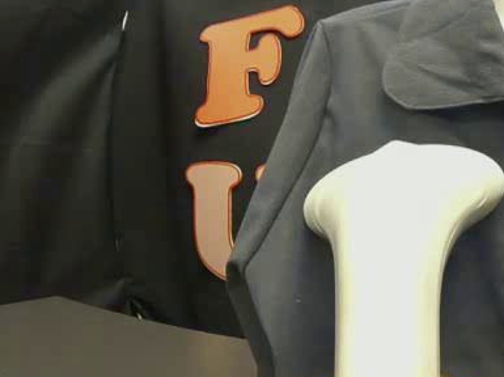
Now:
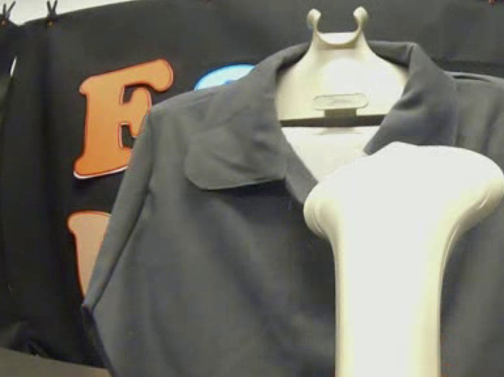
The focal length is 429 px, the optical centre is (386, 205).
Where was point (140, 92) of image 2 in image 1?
[268, 38]
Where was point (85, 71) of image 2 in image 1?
[206, 19]
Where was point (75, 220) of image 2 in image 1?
[194, 171]
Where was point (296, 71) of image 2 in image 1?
out of view
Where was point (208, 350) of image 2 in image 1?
hidden
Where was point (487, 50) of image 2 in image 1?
out of view
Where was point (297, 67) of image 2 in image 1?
out of view
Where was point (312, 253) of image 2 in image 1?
out of view
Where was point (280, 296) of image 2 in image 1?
out of view
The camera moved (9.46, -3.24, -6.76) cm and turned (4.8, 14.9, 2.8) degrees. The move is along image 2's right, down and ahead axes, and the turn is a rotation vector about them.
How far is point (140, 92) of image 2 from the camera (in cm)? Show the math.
In image 1: (268, 38)
Lens distortion: too large to triangulate
Depth: about 95.9 cm
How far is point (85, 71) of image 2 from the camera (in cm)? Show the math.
In image 1: (206, 19)
Lens distortion: too large to triangulate
Depth: about 95.1 cm
